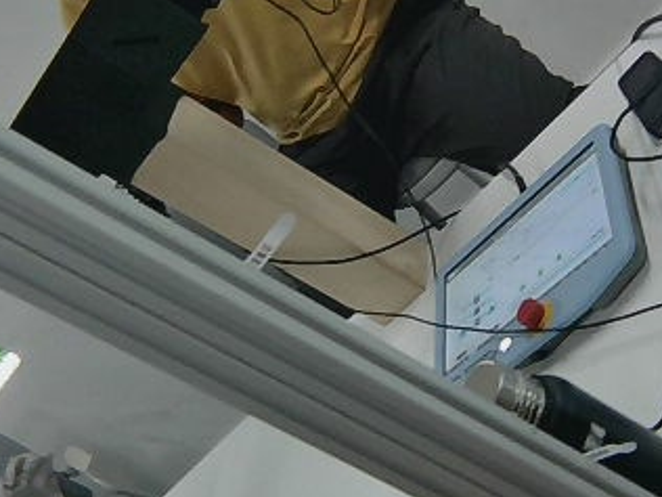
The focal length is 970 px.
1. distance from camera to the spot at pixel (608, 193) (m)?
0.953
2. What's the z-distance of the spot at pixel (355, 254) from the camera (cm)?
126.1
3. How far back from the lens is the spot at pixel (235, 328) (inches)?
18.1
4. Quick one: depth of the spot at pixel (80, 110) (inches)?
45.4
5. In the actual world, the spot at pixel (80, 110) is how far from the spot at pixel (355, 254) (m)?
0.382
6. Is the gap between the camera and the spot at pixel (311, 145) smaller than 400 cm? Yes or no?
yes
